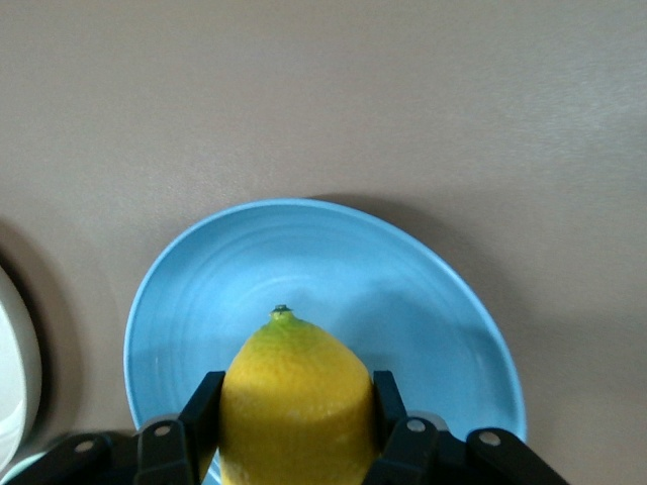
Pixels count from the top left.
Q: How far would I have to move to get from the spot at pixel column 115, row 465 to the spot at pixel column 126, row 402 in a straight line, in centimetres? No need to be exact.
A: 17 cm
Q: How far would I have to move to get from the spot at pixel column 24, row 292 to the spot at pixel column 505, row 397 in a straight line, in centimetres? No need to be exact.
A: 30 cm
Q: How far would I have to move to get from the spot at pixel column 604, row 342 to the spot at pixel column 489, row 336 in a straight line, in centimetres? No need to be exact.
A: 5 cm
